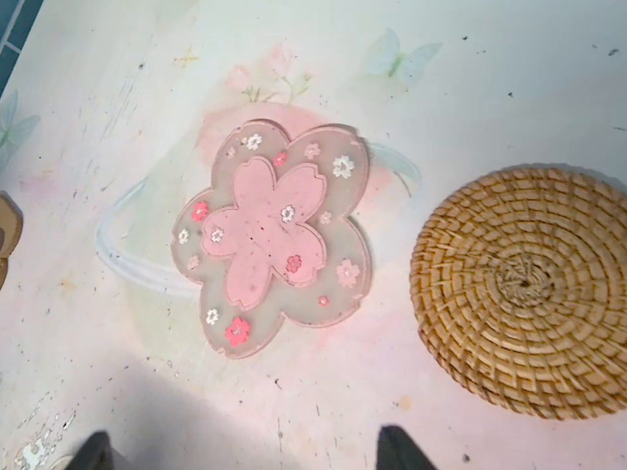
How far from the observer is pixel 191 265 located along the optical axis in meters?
0.322

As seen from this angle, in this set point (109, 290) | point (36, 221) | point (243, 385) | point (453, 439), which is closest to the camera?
point (453, 439)

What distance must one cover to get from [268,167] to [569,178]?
17.2 cm

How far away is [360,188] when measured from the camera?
0.285m

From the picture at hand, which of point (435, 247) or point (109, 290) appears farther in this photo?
point (109, 290)

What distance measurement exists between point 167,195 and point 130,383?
13.6 cm

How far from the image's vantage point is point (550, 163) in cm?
24.8

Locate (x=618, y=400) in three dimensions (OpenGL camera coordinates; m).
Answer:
(0.120, -0.061, -0.214)

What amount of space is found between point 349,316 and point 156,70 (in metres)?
0.284

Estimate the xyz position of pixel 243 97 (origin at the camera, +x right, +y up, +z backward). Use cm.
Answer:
(-5.6, 10.2, -34.3)

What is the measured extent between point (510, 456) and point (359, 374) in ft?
0.238

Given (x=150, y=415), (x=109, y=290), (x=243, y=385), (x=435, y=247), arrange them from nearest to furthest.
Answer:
(x=435, y=247), (x=243, y=385), (x=150, y=415), (x=109, y=290)

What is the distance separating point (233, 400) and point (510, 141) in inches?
8.34

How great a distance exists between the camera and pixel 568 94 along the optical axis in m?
0.253

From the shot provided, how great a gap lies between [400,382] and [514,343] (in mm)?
56

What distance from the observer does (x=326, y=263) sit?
28.1 cm

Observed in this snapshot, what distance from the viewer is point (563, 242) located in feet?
0.774

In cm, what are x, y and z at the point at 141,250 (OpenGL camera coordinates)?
(-14.1, -1.3, -34.8)

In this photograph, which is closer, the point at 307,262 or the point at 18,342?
the point at 307,262

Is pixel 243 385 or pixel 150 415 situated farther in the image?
pixel 150 415

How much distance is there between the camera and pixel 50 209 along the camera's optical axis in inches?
16.36

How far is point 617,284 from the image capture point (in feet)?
0.735

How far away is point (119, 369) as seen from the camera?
1.071 ft
